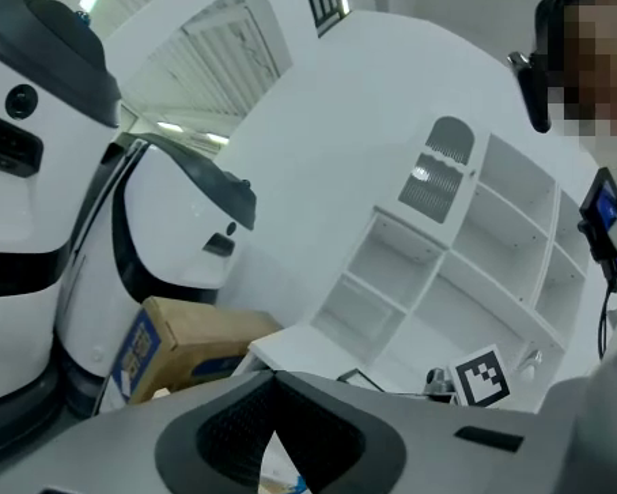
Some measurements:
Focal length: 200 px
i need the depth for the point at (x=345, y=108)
117.9 centimetres
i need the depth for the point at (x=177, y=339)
31.3 centimetres
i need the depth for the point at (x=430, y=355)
78.1 centimetres
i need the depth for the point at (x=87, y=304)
37.9 centimetres
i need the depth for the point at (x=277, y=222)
106.2 centimetres
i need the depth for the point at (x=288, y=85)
135.5 centimetres
